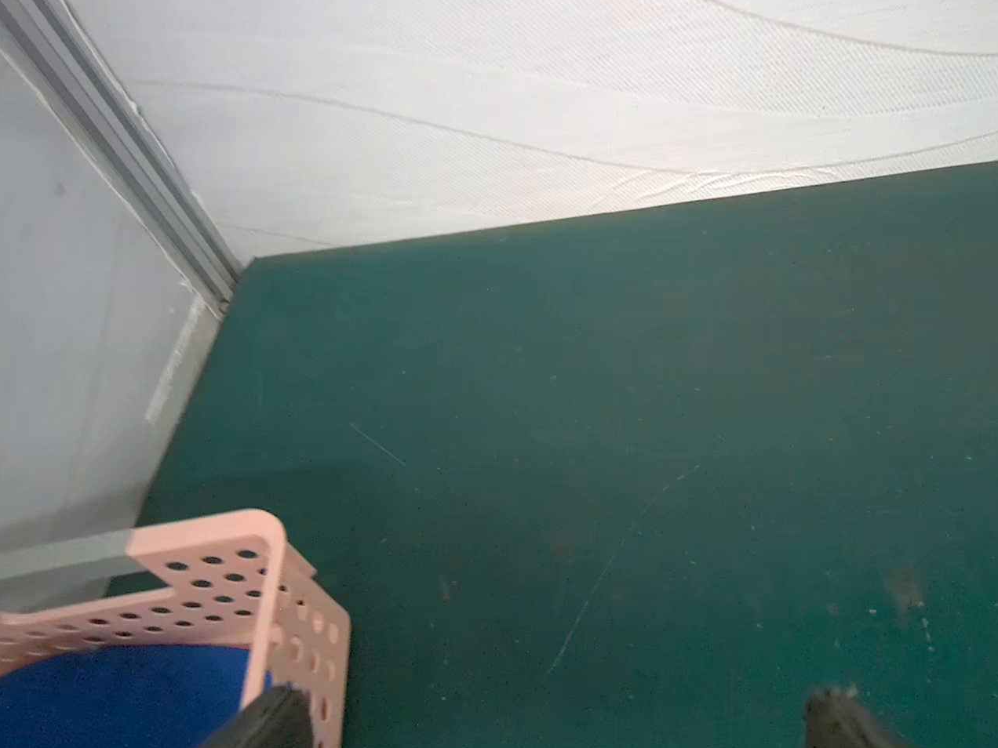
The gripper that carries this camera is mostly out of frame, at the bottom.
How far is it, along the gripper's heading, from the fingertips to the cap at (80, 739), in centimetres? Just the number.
8.3

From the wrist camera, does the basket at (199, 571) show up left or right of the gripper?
left

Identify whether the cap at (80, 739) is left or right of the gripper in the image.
left

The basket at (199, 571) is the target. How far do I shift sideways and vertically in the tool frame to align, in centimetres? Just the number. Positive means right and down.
(-14.4, 6.0)

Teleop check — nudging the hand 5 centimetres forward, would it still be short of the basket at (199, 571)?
Yep

